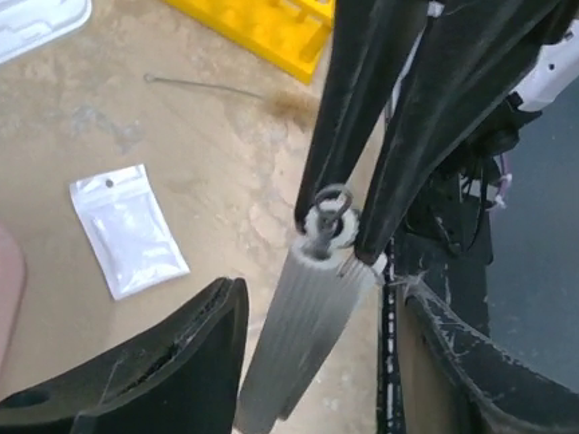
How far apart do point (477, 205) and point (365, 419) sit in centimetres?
26.3

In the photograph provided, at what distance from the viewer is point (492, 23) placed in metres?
0.103

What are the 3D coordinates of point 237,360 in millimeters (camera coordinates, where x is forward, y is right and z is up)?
(140, -12, -34)

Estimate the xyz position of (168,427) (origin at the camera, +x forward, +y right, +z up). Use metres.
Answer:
(0.088, -0.018, -0.031)

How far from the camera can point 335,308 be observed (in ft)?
0.387

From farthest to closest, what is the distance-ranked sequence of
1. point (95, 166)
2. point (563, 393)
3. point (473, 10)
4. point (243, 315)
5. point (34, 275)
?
point (95, 166) → point (34, 275) → point (243, 315) → point (473, 10) → point (563, 393)

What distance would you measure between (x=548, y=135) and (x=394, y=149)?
0.688 meters

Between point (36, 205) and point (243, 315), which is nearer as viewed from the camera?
point (243, 315)

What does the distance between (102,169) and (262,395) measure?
14.86 inches

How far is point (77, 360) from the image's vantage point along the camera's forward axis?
0.411 meters

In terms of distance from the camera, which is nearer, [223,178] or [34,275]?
[34,275]

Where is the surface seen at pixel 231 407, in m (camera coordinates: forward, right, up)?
(0.133, -0.013, -0.043)

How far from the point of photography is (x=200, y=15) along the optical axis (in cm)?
56.3

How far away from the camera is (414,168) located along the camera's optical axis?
0.117m

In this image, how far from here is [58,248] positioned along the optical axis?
43.5 centimetres

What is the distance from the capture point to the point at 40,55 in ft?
1.603

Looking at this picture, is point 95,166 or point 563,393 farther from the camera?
point 95,166

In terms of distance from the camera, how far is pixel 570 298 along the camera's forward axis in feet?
2.033

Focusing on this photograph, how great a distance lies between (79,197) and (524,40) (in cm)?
37.9

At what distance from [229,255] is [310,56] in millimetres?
228

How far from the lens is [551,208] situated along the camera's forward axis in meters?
0.665

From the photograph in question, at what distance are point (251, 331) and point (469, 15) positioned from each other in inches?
15.36

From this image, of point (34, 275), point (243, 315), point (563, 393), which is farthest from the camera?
point (34, 275)
